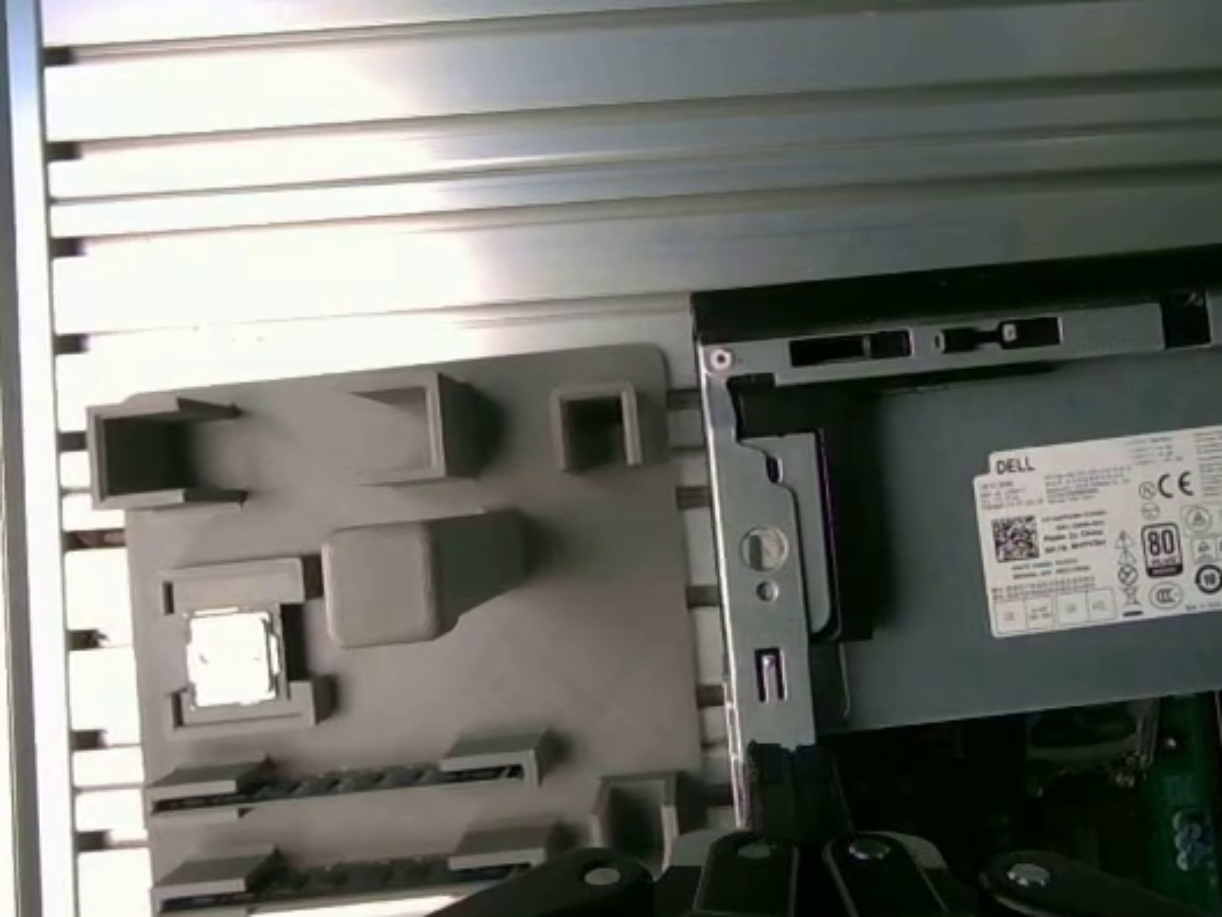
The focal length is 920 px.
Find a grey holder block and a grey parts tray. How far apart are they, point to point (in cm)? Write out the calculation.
Grey holder block: at (401, 580), depth: about 22.2 cm
Grey parts tray: at (413, 631), depth: about 22.2 cm
Gap across the image: about 1.3 cm
Depth gap = 22.2 - 22.2 = 0.0 cm
Total distance = sqrt(gap across the image^2 + depth gap^2) = sqrt(1.3^2 + 0.0^2) = 1.3 cm
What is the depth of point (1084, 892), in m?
0.096
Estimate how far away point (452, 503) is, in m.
0.362
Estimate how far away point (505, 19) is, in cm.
37.7
